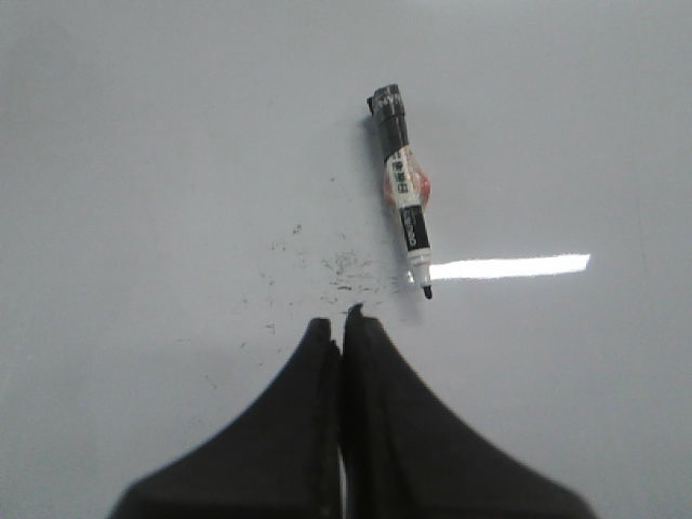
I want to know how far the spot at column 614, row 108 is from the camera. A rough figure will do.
0.35m

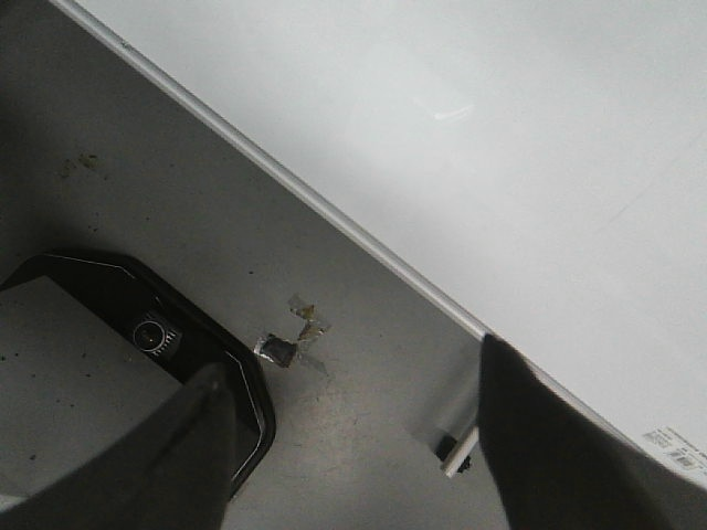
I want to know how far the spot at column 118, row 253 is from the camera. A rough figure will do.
1.09m

